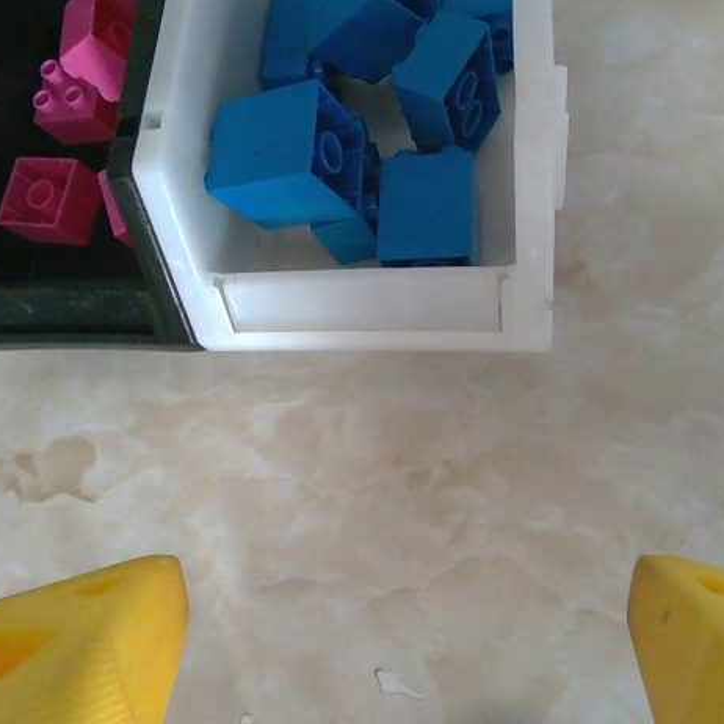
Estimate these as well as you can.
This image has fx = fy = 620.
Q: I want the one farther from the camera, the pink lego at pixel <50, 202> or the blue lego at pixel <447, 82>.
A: pink lego
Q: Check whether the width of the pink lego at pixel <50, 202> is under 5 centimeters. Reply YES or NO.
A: YES
